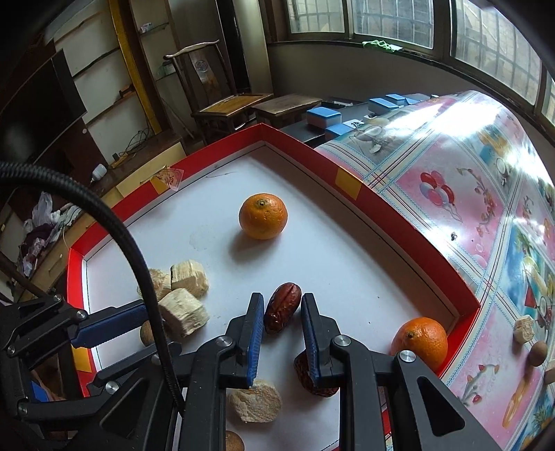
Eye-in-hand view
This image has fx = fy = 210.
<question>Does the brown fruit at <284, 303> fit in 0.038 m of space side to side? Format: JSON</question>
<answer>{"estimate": true}</answer>
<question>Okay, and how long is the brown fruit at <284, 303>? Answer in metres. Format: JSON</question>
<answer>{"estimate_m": 0.032}</answer>
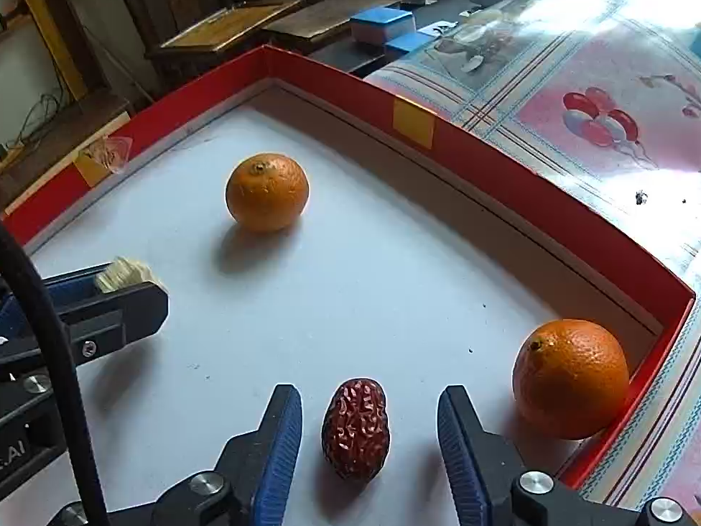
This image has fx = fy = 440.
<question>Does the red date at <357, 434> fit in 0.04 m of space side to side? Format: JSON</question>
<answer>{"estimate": true}</answer>
